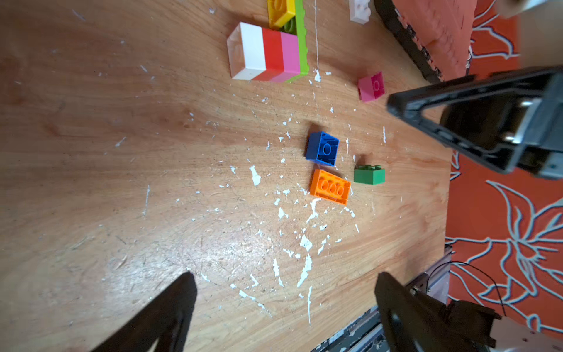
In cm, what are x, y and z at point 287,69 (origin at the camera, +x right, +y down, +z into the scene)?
(0.3, -8.8, 18.3)

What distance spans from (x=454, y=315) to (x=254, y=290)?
1.357 feet

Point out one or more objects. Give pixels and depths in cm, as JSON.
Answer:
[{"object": "magenta brick", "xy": [372, 87], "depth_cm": 27.1}]

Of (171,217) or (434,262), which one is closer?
(171,217)

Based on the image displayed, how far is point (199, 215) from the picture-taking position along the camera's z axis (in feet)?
0.574

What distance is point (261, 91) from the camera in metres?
0.202

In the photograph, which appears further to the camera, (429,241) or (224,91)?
(429,241)

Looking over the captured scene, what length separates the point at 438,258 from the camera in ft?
1.814

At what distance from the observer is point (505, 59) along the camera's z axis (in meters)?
0.536

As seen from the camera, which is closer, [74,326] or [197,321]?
[74,326]

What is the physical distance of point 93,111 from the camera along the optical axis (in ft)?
0.429

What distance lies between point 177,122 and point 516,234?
0.810 meters

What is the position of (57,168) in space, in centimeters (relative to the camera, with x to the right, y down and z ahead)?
(-14.3, -0.1, 12.3)

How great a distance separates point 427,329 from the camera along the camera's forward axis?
0.061m

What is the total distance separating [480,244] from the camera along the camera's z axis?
1.886 feet

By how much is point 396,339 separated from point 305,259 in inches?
7.12

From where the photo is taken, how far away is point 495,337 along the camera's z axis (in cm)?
33.2

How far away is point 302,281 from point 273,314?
49mm
